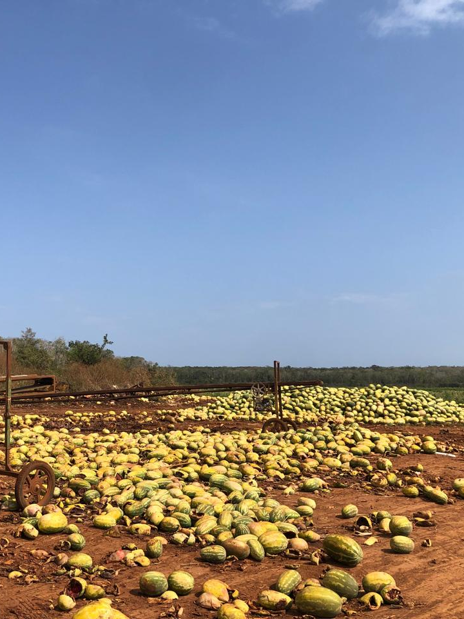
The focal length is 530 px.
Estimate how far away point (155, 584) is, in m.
3.799
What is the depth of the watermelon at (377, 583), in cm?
389.5
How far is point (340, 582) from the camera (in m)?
3.811
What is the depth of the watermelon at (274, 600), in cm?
361.5
